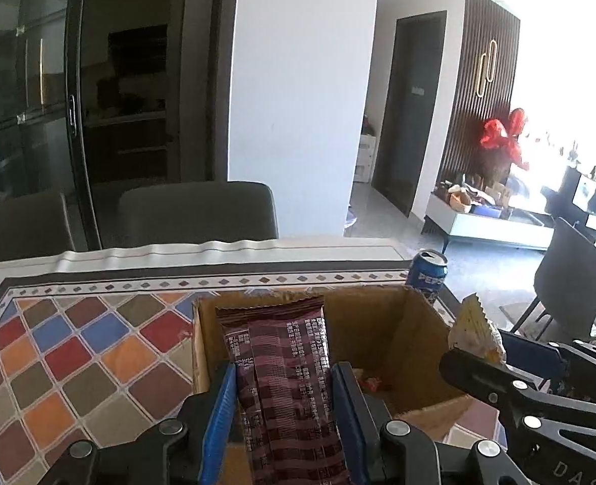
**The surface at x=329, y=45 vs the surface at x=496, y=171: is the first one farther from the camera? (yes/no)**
no

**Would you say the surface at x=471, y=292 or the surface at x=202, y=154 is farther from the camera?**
the surface at x=471, y=292

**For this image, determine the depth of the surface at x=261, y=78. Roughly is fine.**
1.2 m

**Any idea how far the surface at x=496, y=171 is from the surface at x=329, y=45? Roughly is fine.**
2.0 m

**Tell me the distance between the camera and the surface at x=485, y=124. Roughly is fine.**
2.2 m

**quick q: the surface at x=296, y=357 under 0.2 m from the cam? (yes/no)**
yes

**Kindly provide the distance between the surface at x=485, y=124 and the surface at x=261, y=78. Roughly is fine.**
2.0 m

